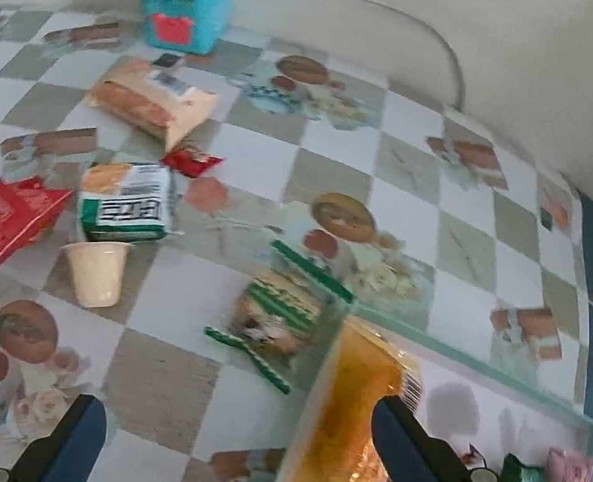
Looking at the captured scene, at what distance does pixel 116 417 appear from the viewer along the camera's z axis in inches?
7.53

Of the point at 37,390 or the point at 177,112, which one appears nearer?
the point at 37,390

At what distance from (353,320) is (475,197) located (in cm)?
20.9

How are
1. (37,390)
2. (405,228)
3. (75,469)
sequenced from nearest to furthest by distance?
1. (75,469)
2. (37,390)
3. (405,228)

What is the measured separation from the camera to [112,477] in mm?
174

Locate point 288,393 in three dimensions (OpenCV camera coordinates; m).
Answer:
(-0.004, 0.093, 0.224)

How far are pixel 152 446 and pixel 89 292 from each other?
9.9 centimetres

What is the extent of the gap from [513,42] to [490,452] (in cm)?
37.9

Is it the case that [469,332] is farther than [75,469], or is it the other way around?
[469,332]

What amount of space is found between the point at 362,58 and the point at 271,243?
257 millimetres

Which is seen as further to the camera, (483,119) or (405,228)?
(483,119)

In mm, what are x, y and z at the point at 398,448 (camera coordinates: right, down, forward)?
(28, 52, 87)

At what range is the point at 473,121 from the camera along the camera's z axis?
0.396m

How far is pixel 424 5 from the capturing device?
317mm

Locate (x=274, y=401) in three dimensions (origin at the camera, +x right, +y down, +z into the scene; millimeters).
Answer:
(-12, 97, 220)

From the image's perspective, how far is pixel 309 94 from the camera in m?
0.353

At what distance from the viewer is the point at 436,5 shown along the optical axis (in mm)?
313

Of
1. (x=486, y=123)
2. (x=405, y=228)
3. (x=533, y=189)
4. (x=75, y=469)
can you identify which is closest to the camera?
(x=75, y=469)

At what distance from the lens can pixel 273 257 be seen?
0.264m

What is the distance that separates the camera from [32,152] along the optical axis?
10.10 inches

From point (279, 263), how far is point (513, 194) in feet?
0.906

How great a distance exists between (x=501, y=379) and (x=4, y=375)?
34.7cm

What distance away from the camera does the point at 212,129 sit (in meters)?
0.303
